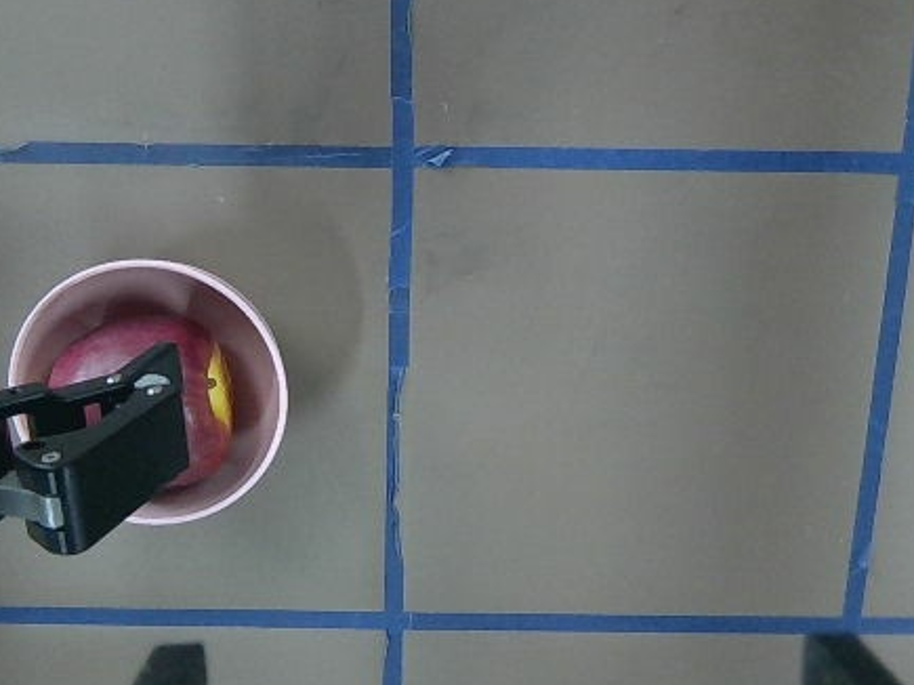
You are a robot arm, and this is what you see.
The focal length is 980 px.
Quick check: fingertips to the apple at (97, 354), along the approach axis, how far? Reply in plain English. Projected onto the approach axis, the distance from the fingertips to the apple at (97, 354) comes to 0.25 meters.
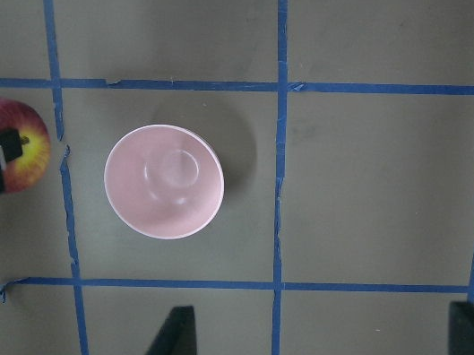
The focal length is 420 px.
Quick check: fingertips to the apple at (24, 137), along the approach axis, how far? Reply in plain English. Projected onto the approach axis, the distance from the fingertips to the apple at (24, 137) comes to 0.19 meters.
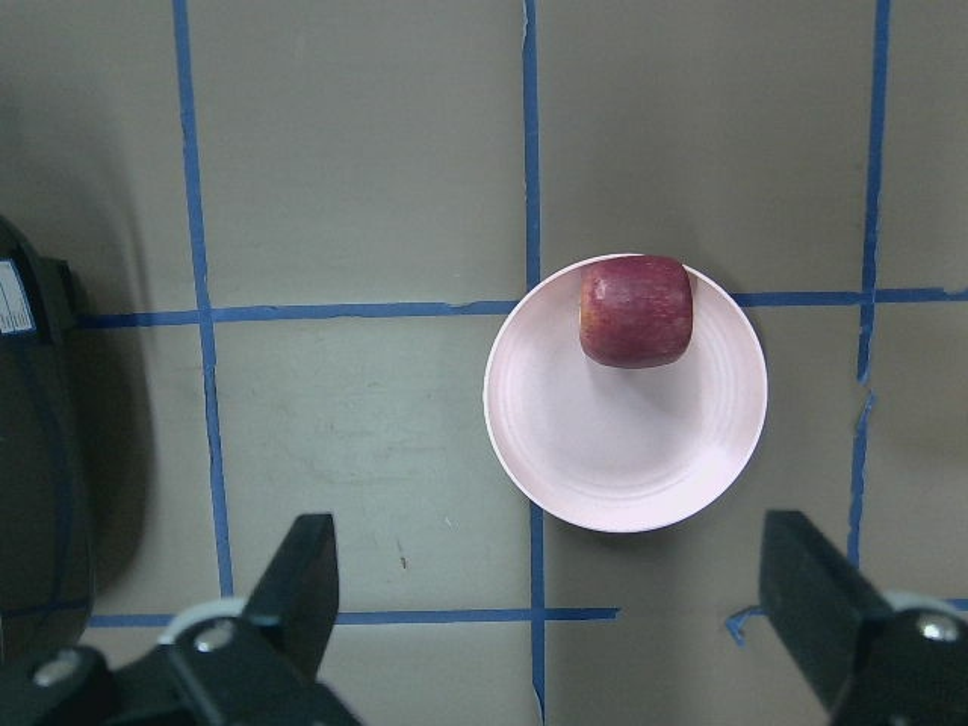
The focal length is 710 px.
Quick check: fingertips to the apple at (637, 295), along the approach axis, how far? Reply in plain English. Projected onto the approach axis, the distance from the fingertips to the apple at (637, 295) comes to 0.29 meters.
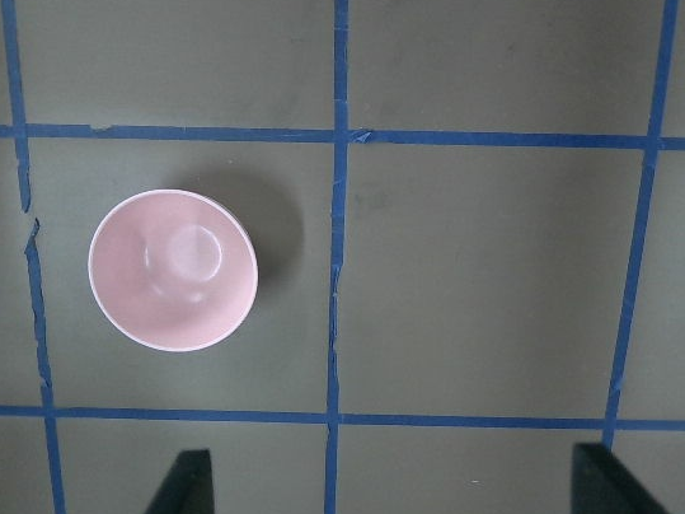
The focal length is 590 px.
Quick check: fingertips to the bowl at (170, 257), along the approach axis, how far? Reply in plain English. Projected onto the approach axis, the distance from the fingertips to the bowl at (170, 257) comes to 0.30 meters.
